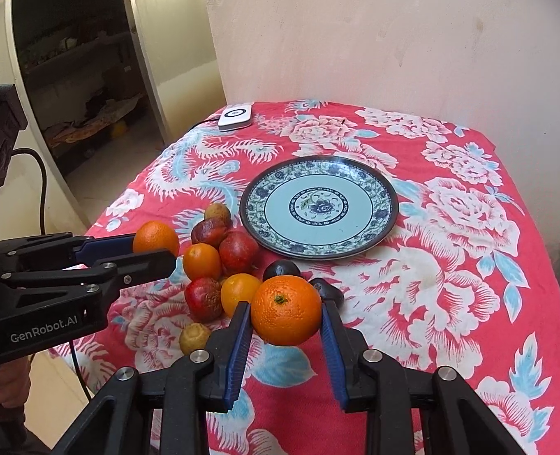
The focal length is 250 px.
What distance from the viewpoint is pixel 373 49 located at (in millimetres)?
350

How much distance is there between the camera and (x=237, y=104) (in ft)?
1.720

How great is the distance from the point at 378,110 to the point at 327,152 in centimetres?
20.7

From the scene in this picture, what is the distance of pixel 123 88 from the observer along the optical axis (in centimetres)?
232.7

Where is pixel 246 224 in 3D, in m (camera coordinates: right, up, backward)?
(-0.029, 0.003, -0.222)

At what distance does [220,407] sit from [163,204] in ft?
0.903

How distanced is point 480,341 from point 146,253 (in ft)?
0.766

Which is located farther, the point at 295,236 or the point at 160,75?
the point at 160,75

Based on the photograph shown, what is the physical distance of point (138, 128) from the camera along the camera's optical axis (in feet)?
7.920

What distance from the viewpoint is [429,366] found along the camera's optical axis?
12.5 cm

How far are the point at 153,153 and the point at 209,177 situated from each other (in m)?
1.831

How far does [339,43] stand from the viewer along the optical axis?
1.198ft

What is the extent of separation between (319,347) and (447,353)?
9.0 cm

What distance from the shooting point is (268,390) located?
13.2cm

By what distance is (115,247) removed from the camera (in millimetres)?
149

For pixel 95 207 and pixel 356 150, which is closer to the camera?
pixel 356 150

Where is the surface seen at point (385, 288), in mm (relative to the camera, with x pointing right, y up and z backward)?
(78, -44, -171)

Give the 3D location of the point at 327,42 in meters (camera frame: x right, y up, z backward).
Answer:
(0.084, 0.344, -0.371)

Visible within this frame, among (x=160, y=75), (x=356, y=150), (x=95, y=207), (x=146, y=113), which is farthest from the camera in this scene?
(x=146, y=113)

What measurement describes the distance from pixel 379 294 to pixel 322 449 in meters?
0.113

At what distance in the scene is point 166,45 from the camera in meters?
1.156

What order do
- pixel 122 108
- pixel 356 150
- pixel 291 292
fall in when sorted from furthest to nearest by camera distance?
pixel 122 108 > pixel 356 150 > pixel 291 292

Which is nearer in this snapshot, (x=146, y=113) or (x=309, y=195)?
(x=309, y=195)
